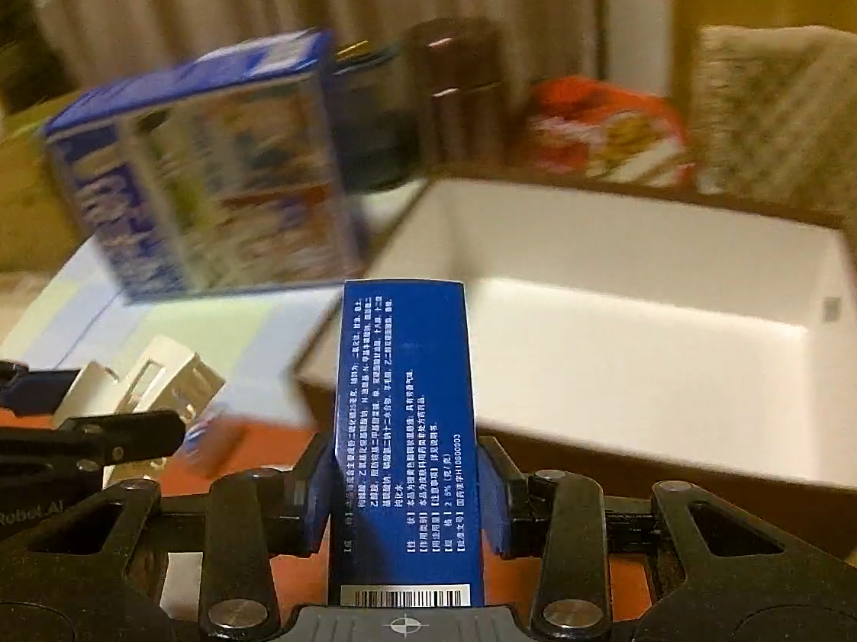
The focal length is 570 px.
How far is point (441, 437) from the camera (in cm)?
13.0
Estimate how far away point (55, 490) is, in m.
0.12
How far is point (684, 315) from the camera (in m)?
0.45
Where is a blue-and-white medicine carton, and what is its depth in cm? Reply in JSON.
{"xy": [401, 434], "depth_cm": 13.1}
